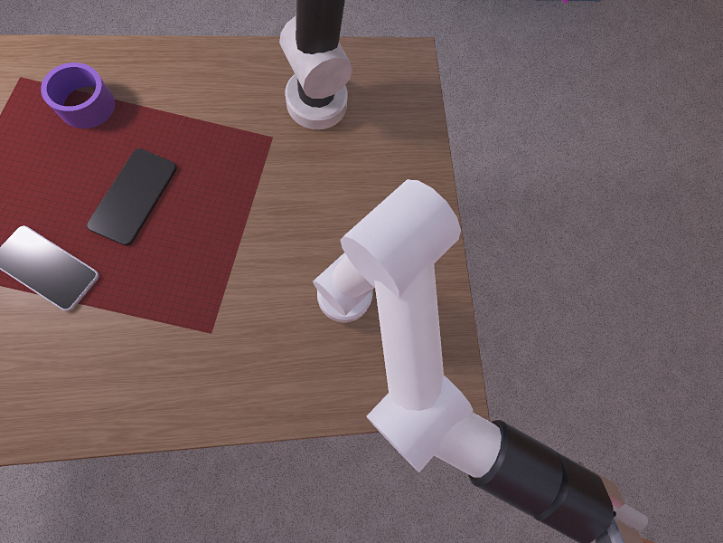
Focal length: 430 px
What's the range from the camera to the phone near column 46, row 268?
Relative to the camera, the phone near column 46, row 268 sits at a depth of 0.66 m.

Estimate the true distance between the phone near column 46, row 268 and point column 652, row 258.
Point column 652, row 258 lies at a distance from the phone near column 46, row 268 of about 1.96 m.

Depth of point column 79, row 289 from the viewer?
Point column 79, row 289 appears at a camera distance of 0.66 m.

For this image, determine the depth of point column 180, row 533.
Point column 180, row 533 lies at roughly 1.33 m from the camera.

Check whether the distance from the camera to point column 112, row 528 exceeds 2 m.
nope

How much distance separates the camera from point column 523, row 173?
In camera coordinates, point column 523, row 173 has a depth of 1.77 m.

